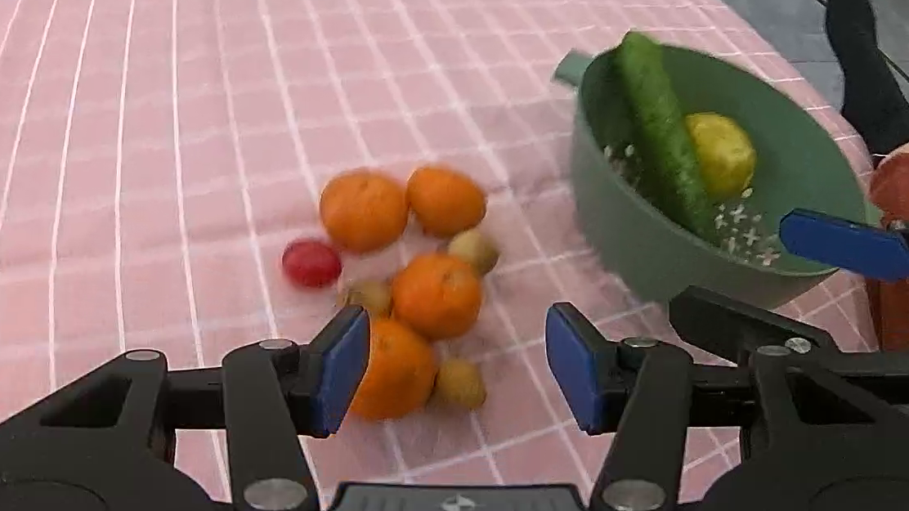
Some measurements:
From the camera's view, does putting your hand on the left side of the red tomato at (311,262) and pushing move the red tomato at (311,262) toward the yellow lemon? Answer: yes
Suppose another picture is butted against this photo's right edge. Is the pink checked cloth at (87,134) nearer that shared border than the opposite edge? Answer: no
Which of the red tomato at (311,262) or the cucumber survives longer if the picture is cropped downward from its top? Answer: the red tomato
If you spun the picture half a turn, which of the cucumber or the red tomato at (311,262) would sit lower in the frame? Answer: the cucumber
